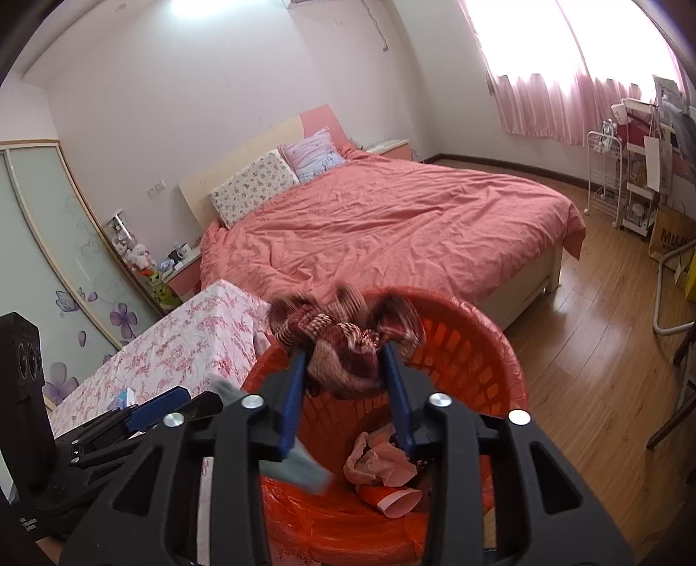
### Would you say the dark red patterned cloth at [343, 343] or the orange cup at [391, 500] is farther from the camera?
The orange cup

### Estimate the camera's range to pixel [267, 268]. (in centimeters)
102.3 centimeters

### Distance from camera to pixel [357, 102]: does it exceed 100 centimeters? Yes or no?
Yes

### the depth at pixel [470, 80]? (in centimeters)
174.6 centimeters

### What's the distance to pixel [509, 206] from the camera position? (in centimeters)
75.7 centimeters

